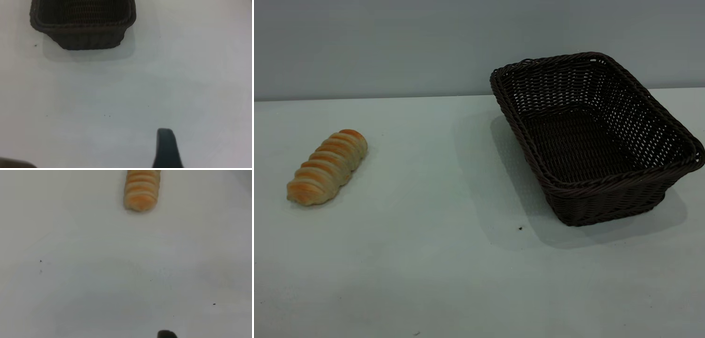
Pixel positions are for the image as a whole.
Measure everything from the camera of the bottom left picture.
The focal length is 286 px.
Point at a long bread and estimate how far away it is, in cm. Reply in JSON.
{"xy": [140, 190], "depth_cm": 52.6}
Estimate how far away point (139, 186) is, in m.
0.530
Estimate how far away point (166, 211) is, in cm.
55.1
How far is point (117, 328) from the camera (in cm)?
44.8
